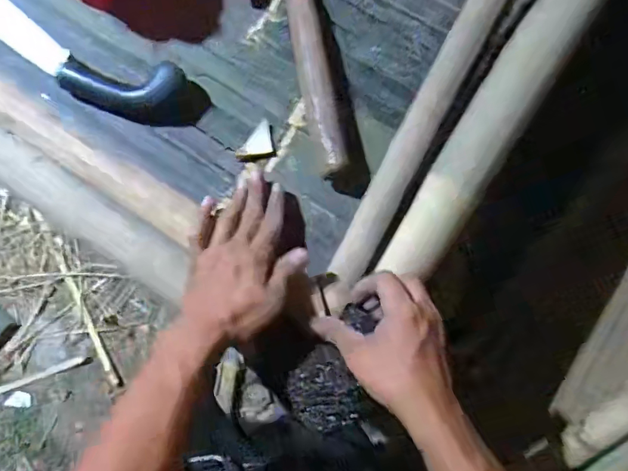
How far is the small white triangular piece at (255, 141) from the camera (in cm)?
48.2
